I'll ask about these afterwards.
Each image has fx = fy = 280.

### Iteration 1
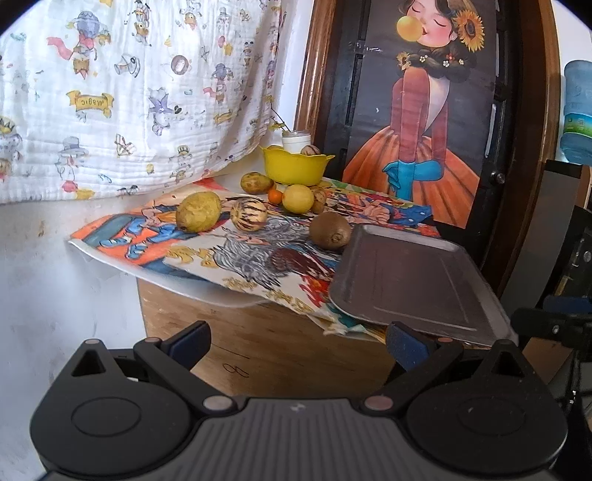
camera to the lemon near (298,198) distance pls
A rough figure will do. 49 cm.
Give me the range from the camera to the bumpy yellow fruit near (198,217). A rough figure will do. 33 cm.
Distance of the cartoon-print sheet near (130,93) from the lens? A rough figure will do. 26 cm.

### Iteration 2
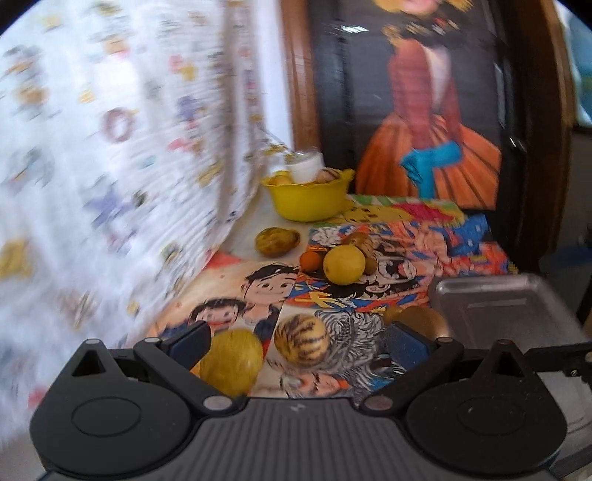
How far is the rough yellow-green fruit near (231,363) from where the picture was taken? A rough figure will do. 21 cm.
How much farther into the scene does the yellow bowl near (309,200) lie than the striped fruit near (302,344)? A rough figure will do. 34 cm.
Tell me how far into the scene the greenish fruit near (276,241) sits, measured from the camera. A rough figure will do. 46 cm.
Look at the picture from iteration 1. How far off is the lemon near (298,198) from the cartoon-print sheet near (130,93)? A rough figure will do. 34 cm.
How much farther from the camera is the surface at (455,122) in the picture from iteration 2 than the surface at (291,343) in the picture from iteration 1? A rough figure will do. 40 cm.
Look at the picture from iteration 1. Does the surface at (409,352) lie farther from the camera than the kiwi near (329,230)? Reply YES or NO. NO.
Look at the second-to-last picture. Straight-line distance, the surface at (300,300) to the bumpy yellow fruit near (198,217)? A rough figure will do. 19 cm.
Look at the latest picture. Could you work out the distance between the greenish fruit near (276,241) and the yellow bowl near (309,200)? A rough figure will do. 16 cm.
